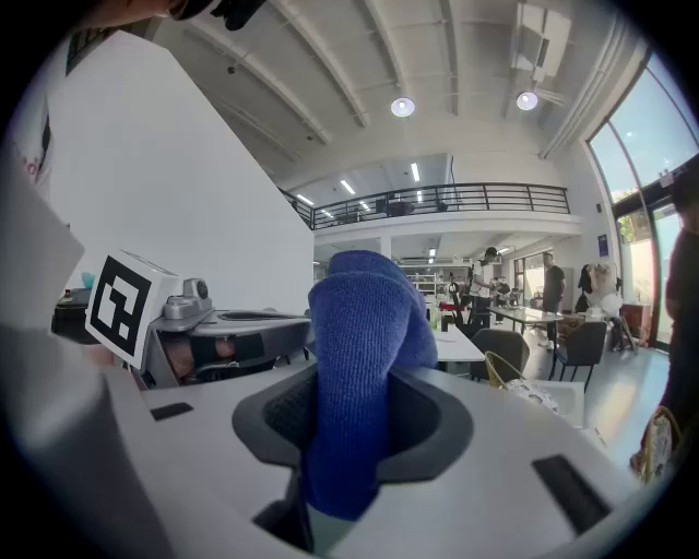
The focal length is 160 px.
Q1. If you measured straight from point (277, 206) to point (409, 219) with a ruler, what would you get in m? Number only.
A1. 2.92

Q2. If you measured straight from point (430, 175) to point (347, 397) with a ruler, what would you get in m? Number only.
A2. 7.50

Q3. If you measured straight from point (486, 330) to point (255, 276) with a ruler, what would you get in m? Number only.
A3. 2.23

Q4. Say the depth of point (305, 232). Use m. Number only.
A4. 2.69

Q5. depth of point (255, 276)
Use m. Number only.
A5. 1.75

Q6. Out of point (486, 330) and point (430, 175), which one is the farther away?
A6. point (430, 175)

